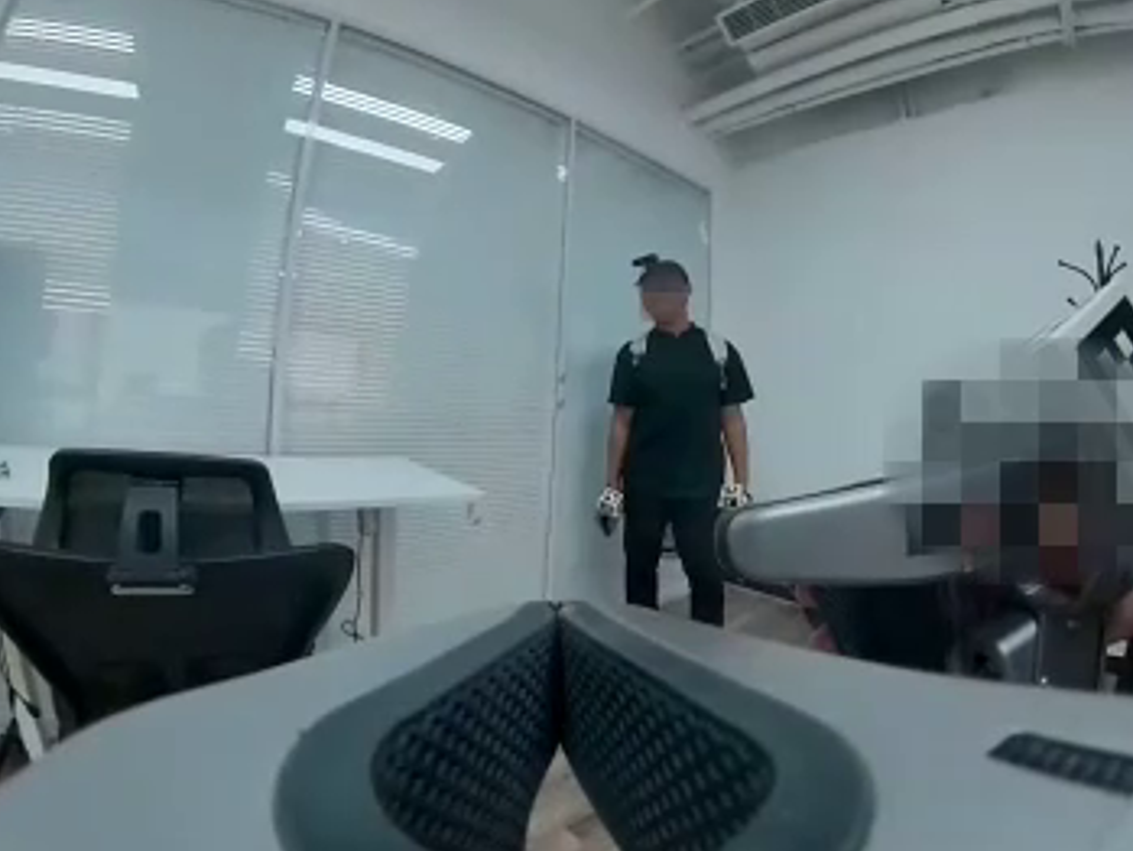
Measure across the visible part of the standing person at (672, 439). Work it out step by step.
Actual span ~ 56.2 cm
Edges: (610, 434), (746, 445)
Span in pixels = sqrt((746 - 610)**2 + (445 - 434)**2) = 136 px
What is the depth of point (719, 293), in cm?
277.4
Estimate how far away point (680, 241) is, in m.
2.54
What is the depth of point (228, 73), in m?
1.21
